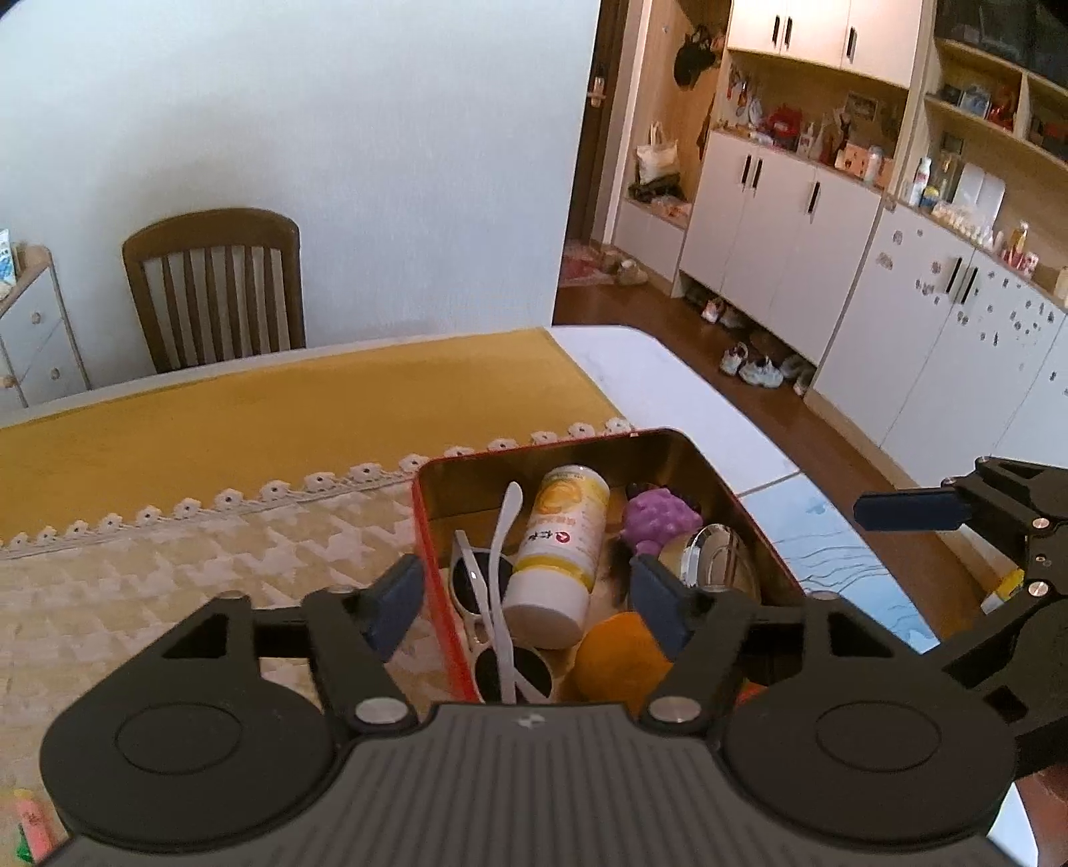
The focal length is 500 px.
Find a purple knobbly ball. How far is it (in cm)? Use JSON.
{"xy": [658, 517], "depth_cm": 28.6}
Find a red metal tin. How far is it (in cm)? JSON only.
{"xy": [427, 533], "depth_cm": 24.3}
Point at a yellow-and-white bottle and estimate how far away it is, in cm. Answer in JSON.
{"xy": [561, 541], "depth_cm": 26.1}
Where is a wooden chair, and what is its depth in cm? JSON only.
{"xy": [213, 286], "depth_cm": 88.6}
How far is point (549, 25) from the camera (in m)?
0.840
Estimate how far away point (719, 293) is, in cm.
227.1
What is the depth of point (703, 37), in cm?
203.2
